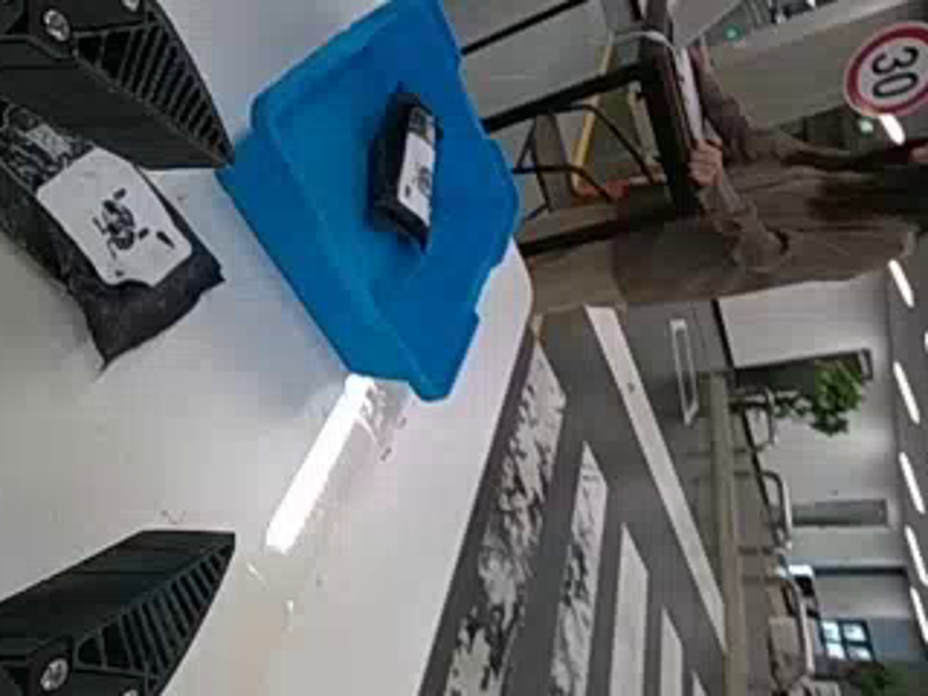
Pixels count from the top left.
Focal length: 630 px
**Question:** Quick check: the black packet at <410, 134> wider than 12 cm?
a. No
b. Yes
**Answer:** a

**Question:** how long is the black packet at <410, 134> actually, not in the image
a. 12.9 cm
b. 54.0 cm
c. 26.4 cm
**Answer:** a

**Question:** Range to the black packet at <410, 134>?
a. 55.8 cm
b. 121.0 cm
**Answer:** a

